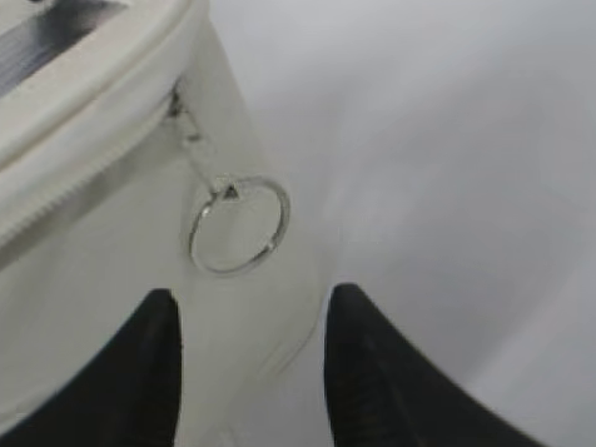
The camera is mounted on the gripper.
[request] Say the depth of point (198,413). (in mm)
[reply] 184 millimetres
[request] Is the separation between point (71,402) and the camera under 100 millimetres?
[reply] Yes
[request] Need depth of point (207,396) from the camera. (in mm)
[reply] 185 millimetres
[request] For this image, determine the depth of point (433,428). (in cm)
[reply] 7.5 centimetres
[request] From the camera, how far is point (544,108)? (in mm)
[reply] 210 millimetres
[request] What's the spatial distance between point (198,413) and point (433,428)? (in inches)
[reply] 4.8 inches
